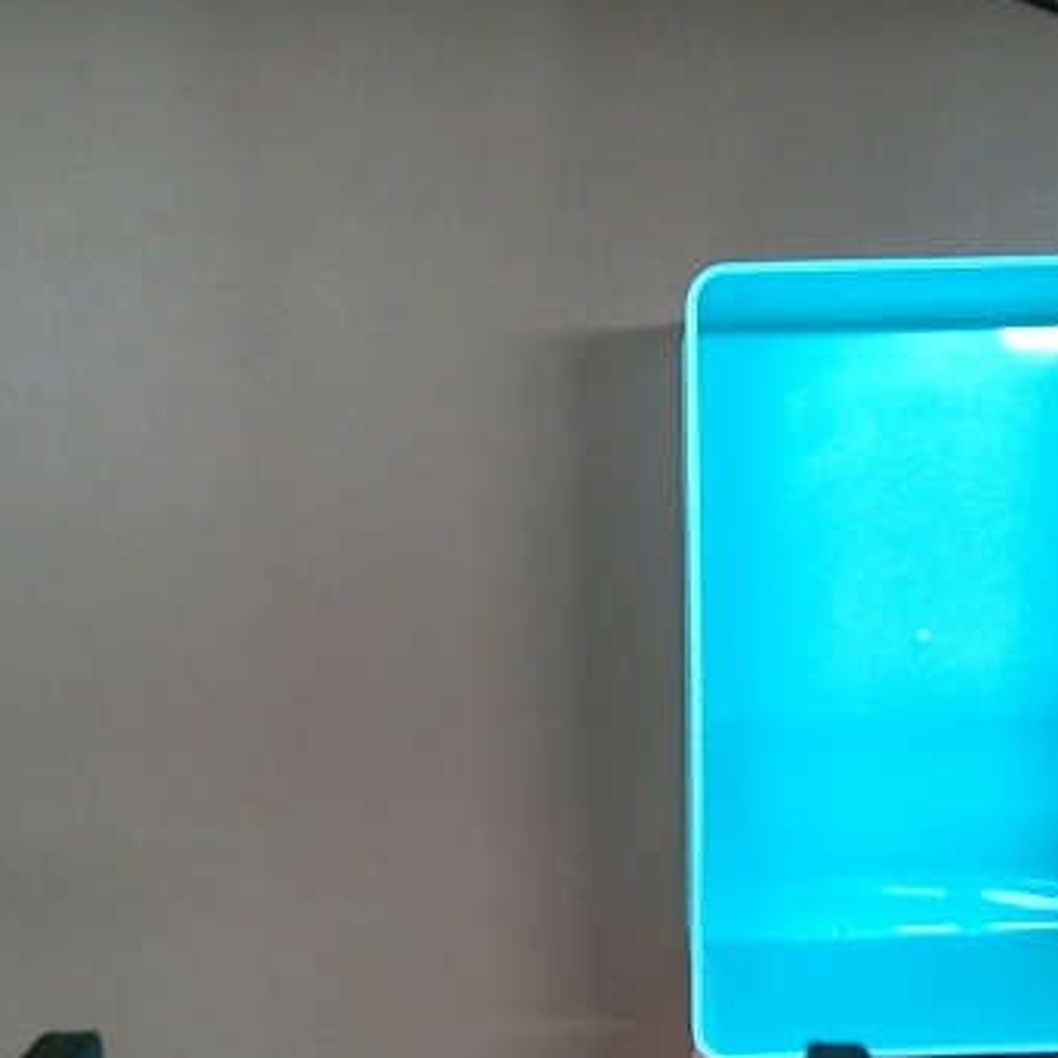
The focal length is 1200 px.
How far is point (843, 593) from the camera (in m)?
0.560
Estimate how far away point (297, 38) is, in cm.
52.7
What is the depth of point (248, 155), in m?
0.534
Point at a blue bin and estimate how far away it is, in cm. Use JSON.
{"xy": [1000, 491], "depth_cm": 55.3}
